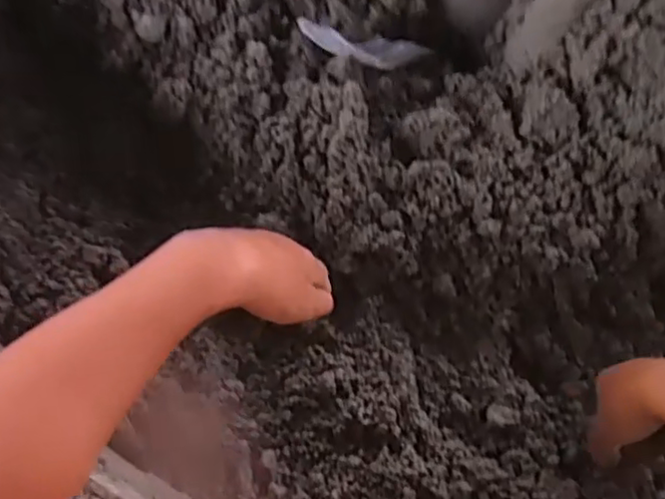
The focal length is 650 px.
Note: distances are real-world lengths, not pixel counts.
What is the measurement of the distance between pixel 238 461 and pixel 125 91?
37.3cm

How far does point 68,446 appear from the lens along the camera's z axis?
1.001ft

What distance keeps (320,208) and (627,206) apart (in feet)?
0.898

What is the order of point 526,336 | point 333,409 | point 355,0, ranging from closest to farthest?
point 333,409 → point 526,336 → point 355,0

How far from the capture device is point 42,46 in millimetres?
675

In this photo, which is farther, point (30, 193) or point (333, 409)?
point (30, 193)

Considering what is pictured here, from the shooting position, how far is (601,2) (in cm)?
65.9

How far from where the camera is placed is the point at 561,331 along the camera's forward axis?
0.633m

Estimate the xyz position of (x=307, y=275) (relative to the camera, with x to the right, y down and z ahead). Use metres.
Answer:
(-0.017, 0.018, 0.424)

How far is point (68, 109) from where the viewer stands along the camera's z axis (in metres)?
0.671

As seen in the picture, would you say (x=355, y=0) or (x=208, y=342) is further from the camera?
(x=355, y=0)

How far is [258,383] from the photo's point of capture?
60.4cm

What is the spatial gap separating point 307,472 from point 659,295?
36.9cm

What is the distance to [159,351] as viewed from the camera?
0.339 metres

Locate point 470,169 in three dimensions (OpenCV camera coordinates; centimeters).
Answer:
(12.3, -7.1, 62.2)

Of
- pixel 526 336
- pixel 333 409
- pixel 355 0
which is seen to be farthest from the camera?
pixel 355 0

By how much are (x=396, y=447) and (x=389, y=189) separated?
9.12 inches

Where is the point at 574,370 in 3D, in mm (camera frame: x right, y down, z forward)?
(225, 116, 628)

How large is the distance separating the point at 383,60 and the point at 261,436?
15.54 inches

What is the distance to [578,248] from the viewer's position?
1.982ft

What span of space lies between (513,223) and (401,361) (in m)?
0.161

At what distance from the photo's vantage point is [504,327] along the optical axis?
0.614 metres

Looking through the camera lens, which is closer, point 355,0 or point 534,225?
point 534,225
